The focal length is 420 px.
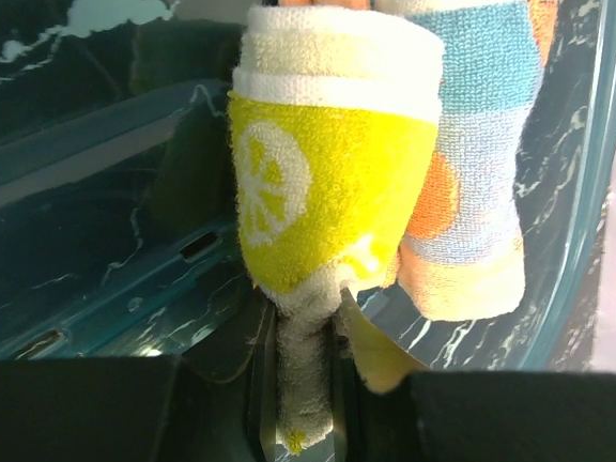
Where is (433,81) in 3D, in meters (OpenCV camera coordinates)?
(0.035, -0.041, 0.115)

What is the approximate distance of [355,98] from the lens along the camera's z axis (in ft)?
0.335

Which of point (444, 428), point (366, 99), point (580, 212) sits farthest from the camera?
point (580, 212)

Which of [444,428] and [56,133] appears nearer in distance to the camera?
[444,428]

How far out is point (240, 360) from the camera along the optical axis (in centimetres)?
8.0

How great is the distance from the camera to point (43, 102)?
10.9 cm

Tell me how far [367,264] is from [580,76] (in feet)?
1.075

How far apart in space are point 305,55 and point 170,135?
2.14 inches

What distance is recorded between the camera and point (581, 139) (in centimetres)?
37.8

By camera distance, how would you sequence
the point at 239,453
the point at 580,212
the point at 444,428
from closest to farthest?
1. the point at 444,428
2. the point at 239,453
3. the point at 580,212

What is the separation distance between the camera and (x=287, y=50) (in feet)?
0.334

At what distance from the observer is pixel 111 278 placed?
0.431ft

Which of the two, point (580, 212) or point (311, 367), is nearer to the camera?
point (311, 367)

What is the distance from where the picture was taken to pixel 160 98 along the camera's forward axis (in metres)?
0.128

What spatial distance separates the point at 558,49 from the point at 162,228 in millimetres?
308

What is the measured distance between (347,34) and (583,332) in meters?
0.670

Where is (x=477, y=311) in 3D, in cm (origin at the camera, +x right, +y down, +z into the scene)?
(7.2, 3.4, 17.5)

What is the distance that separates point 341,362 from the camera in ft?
0.281

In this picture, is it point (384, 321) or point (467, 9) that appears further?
point (384, 321)

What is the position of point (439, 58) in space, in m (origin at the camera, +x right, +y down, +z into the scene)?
(0.036, -0.048, 0.116)

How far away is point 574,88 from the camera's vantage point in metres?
0.337

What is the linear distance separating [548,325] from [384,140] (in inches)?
18.28

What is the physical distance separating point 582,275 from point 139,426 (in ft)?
1.947
